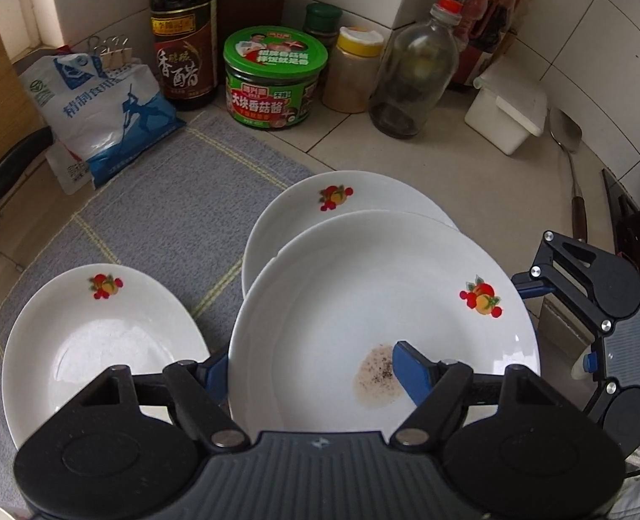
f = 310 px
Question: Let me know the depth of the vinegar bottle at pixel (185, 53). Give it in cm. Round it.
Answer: approx. 24 centimetres

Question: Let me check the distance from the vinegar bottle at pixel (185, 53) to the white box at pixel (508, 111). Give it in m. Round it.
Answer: approx. 0.38 metres

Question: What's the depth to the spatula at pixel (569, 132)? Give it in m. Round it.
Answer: approx. 0.46 metres

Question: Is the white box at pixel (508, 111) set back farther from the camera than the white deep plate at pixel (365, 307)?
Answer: yes

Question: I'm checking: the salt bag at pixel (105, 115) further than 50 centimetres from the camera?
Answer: no

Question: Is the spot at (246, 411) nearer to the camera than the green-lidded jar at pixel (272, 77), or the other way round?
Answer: the spot at (246, 411)

